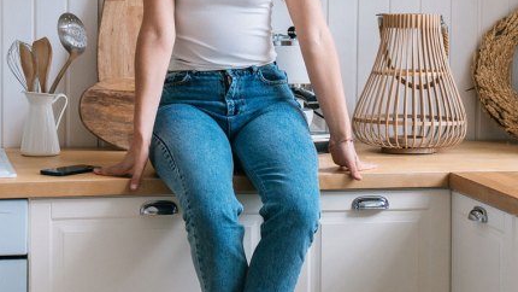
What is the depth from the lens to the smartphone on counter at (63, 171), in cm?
254.9
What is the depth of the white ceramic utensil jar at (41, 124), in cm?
280.1
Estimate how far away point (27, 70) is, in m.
2.861
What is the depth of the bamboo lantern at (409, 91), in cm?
288.7
